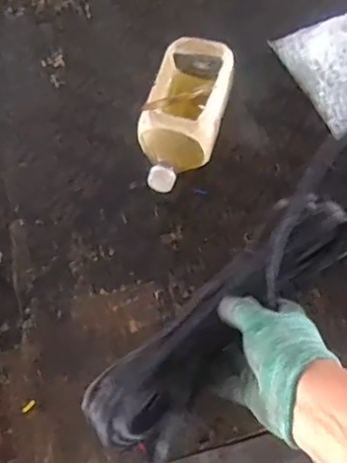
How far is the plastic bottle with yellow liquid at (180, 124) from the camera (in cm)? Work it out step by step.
Opposite edges: (206, 39), (157, 192)
Physical size ≈ 20.4 cm
Apparent size = √((206 − 157)² + (192 − 39)²) = 161 px
Focal length ≈ 570 px
Depth = focal length × physical size / apparent size = 570 × 20.4 / 161 = 72.2 cm
